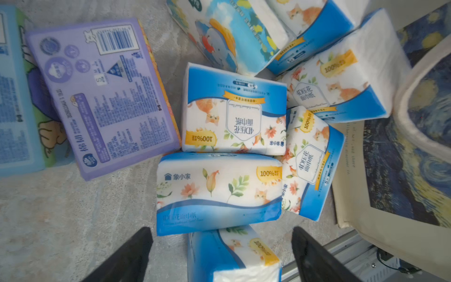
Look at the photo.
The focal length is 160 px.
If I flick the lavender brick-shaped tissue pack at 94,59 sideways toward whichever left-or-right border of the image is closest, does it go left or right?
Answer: left
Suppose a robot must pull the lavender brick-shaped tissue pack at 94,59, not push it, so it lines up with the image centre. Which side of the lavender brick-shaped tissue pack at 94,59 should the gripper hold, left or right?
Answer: right
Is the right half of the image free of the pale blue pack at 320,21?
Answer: no
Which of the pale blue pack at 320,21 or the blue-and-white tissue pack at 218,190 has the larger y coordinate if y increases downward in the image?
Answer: the blue-and-white tissue pack
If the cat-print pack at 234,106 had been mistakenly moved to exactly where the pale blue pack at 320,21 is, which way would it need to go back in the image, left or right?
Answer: left
